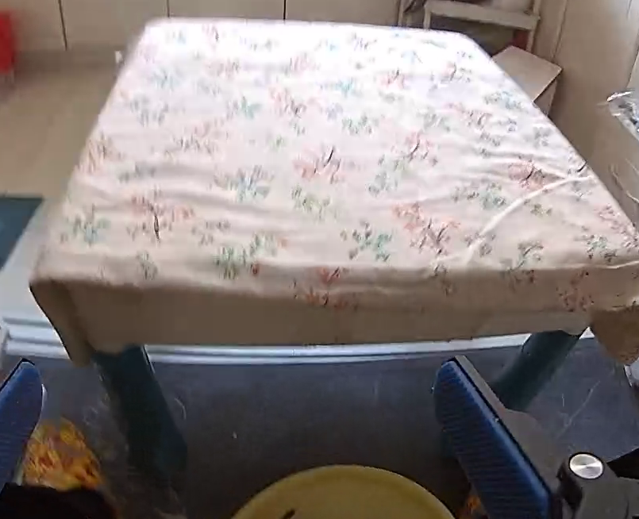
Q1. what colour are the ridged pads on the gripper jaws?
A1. dark blue

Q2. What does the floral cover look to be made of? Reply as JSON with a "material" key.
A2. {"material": "fabric"}

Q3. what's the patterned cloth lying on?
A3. The patterned cloth is lying on the table.

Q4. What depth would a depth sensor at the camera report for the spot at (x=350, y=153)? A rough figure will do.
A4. Its depth is about 43 centimetres.

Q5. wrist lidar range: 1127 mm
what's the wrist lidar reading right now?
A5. 1127 mm

